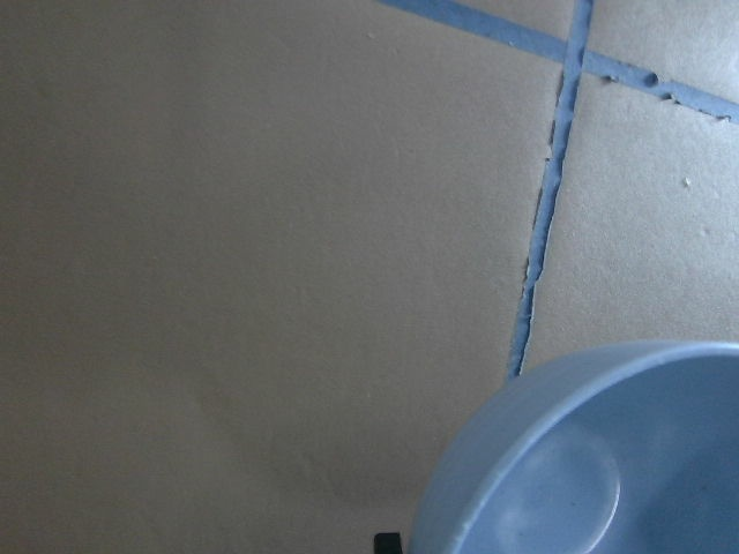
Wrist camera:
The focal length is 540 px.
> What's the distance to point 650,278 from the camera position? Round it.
About 10 in
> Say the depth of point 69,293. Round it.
About 7 in
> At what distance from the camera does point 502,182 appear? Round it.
About 9 in
